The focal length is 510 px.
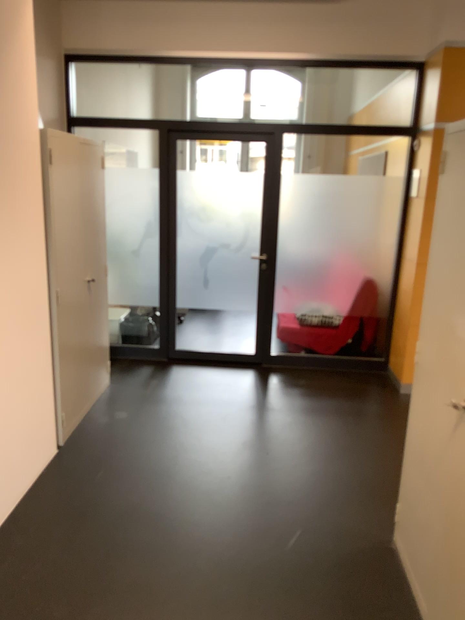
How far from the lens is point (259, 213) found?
444cm

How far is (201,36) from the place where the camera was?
4055 millimetres

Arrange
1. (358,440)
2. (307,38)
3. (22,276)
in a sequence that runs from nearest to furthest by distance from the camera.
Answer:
1. (22,276)
2. (358,440)
3. (307,38)

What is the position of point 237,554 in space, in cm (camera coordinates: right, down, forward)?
(3, 114, 230)

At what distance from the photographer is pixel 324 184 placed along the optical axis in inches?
172

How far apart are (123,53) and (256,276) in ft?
7.17

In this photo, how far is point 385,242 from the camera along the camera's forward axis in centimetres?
441

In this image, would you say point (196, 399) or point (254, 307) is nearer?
point (196, 399)

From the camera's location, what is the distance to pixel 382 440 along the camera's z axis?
334 cm

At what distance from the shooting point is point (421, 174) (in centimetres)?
391

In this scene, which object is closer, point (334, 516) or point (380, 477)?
point (334, 516)

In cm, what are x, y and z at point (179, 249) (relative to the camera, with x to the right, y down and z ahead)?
(-47, -48, 457)

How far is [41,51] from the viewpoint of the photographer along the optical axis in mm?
3816

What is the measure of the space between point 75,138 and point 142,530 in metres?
2.30

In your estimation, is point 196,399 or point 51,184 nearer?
point 51,184

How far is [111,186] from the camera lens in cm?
447

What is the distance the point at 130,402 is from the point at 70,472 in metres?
0.97

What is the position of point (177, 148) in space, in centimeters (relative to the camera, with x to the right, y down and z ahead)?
(-47, -135, 439)

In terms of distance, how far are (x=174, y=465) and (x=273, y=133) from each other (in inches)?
110

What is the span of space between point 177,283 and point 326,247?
54.8 inches

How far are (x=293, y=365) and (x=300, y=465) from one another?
1.64 metres

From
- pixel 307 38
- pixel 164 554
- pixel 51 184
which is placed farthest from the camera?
pixel 307 38

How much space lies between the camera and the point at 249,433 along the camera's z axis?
3.41 meters
